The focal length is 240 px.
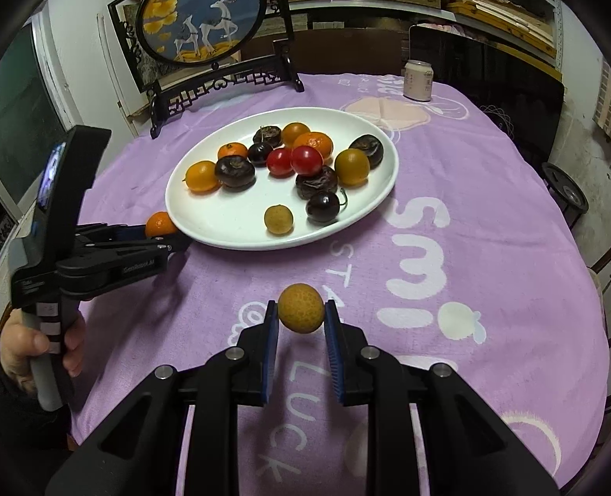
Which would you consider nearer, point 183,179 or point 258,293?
point 258,293

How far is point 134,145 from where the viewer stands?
445 millimetres

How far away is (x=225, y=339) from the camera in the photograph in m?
0.16

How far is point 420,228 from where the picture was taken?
0.20m

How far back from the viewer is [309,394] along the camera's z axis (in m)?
0.13

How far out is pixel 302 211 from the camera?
0.22m

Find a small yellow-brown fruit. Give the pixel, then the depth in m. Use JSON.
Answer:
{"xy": [301, 307], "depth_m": 0.109}

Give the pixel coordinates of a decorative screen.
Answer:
[197,24]

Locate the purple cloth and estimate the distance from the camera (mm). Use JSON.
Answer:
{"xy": [481, 227], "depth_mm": 187}

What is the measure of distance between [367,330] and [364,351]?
8.1cm

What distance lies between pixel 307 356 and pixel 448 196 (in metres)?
0.21

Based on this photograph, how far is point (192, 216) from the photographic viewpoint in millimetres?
221

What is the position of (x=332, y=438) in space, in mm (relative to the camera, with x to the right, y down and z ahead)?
(17, 117, 112)

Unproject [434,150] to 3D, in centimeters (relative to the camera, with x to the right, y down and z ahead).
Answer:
(17.3, -13.0, 26.8)

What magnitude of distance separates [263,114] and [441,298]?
327mm

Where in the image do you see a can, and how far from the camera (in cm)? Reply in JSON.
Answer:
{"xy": [417, 84], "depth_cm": 37.1}

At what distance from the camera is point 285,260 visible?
0.640 feet

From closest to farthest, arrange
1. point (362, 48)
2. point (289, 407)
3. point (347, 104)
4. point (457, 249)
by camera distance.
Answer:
point (289, 407) → point (457, 249) → point (347, 104) → point (362, 48)

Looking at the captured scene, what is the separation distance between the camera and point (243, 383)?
67 mm

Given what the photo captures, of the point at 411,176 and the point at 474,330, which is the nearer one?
the point at 474,330

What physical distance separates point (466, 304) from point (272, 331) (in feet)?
0.48
